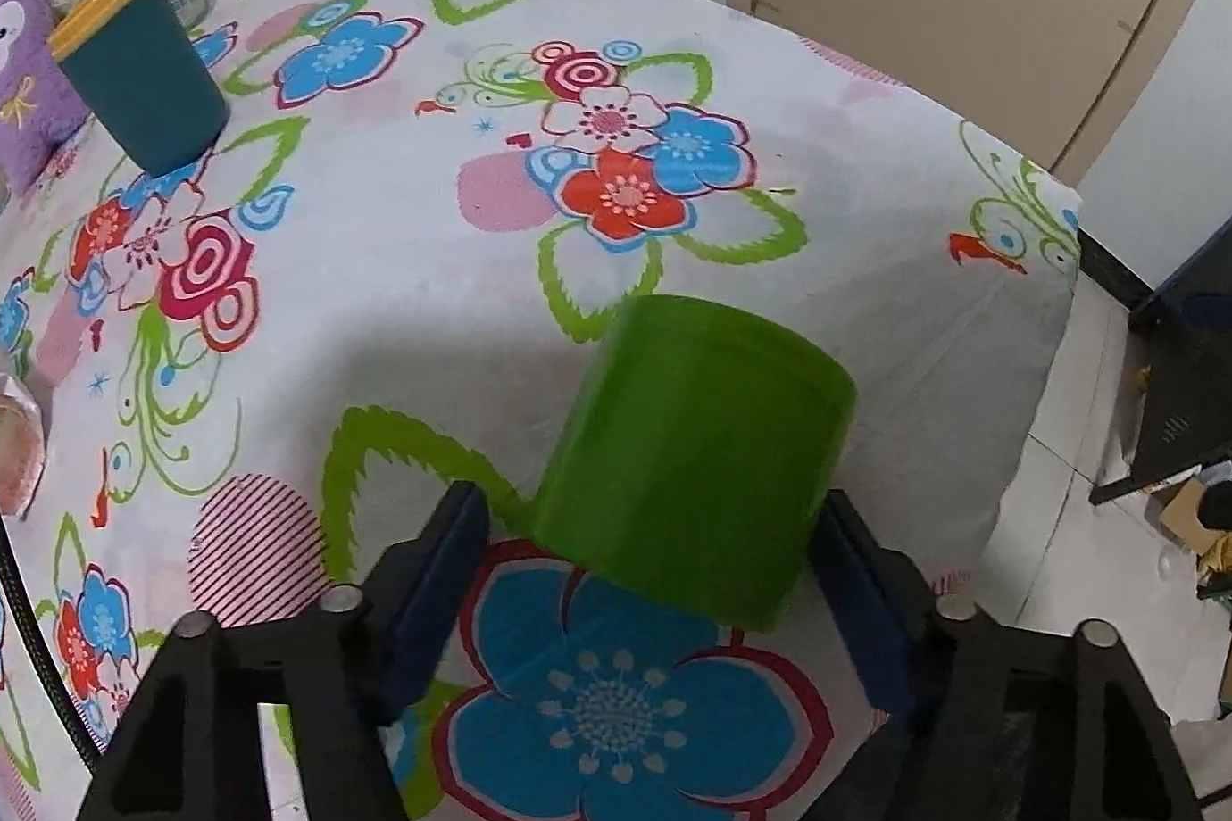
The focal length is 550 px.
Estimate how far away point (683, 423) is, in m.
0.087
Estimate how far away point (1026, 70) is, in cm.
76.1
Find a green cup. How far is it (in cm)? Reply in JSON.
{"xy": [703, 439], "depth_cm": 8.7}
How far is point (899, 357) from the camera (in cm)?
13.8
